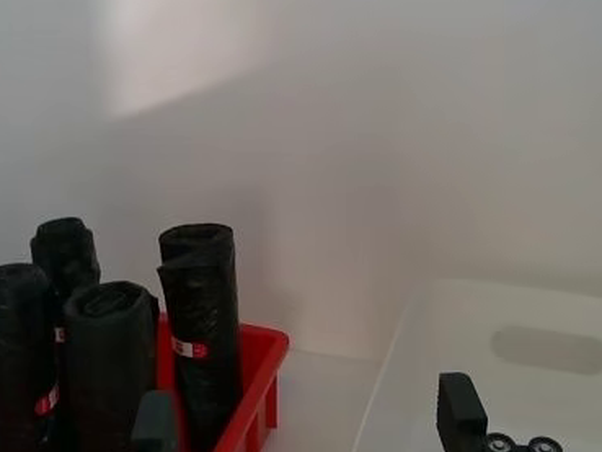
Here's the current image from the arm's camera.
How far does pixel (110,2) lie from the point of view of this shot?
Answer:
around 52.9 centimetres
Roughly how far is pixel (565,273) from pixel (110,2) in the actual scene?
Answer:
around 43.1 centimetres
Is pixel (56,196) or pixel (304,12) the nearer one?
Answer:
pixel (304,12)
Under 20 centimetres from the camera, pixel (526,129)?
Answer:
no
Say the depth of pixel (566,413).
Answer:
around 46.8 centimetres
